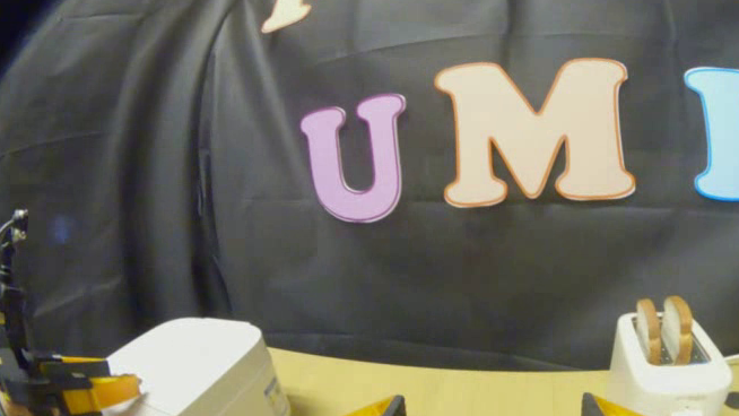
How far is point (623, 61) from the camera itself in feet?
1.75

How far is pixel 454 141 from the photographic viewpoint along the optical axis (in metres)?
0.69

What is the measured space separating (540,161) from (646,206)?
0.23m

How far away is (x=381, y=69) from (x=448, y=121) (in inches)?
8.44

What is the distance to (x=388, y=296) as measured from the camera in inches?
31.60

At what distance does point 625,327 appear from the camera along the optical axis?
1.254ft

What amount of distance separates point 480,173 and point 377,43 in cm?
41.8

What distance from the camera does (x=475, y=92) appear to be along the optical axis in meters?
0.66

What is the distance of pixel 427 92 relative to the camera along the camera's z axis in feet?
2.33

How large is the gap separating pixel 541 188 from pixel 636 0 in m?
0.54

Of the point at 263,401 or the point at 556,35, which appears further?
the point at 556,35

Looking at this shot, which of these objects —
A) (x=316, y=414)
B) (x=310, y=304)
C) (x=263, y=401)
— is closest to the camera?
(x=263, y=401)

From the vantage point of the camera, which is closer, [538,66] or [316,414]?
[316,414]

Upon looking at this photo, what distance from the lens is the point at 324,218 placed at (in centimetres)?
86.1

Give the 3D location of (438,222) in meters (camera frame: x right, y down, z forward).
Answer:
(0.140, 0.032, 0.731)

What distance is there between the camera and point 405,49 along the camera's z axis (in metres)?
0.73

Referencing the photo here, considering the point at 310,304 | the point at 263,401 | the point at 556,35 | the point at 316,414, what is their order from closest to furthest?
the point at 263,401 → the point at 316,414 → the point at 556,35 → the point at 310,304

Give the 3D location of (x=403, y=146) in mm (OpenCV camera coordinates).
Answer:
(66, -144, 747)

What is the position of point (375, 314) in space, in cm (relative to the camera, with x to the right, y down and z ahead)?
(0.6, 27.7, 82.1)

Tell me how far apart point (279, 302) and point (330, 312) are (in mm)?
154

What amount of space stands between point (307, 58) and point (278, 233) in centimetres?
49.6

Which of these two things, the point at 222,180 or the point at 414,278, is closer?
the point at 414,278

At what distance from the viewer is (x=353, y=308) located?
84.5 cm
